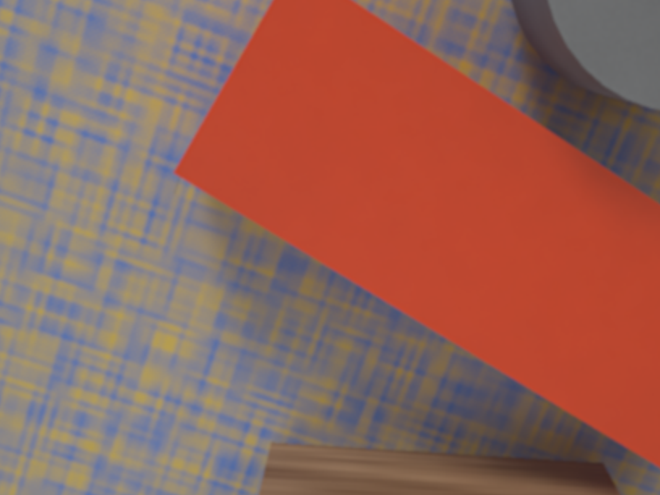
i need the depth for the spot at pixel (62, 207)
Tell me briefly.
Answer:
The spot at pixel (62, 207) has a depth from the camera of 207 mm.
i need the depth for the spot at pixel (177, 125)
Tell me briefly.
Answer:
The spot at pixel (177, 125) has a depth from the camera of 202 mm.
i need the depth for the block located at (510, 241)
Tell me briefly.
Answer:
The block located at (510, 241) has a depth from the camera of 178 mm.
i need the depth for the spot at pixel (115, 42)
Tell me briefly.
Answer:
The spot at pixel (115, 42) has a depth from the camera of 199 mm.
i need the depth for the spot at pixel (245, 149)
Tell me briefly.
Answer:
The spot at pixel (245, 149) has a depth from the camera of 176 mm.
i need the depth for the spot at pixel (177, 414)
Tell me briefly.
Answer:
The spot at pixel (177, 414) has a depth from the camera of 217 mm.
